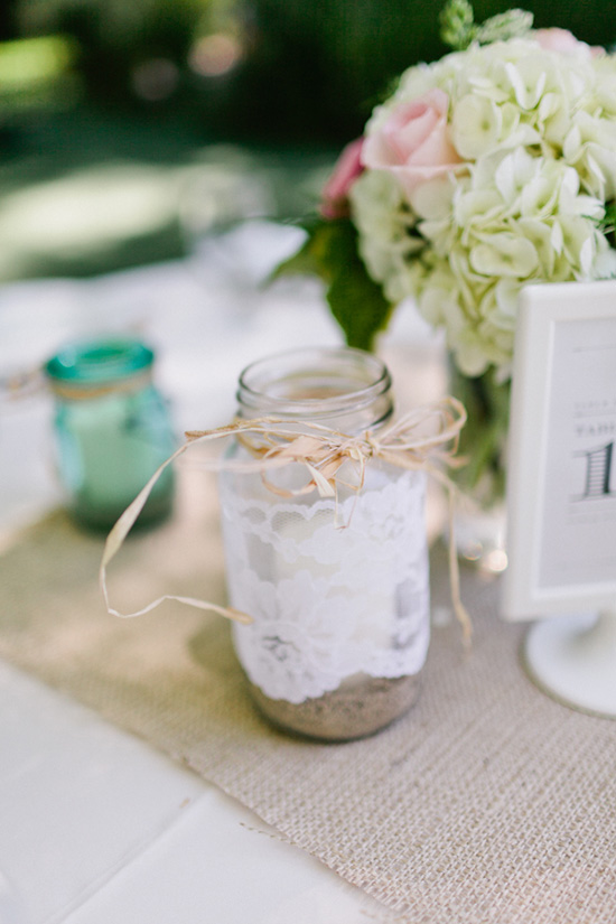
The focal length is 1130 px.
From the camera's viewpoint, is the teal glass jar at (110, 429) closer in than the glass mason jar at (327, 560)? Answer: Nope
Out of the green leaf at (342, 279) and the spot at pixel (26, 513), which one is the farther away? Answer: The spot at pixel (26, 513)
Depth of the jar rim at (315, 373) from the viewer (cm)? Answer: Roughly 55 centimetres
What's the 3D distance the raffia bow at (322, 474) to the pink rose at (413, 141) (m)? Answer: Roughly 0.16 metres
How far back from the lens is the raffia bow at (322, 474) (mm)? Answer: Roughly 462 millimetres
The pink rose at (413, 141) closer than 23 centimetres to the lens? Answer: Nope
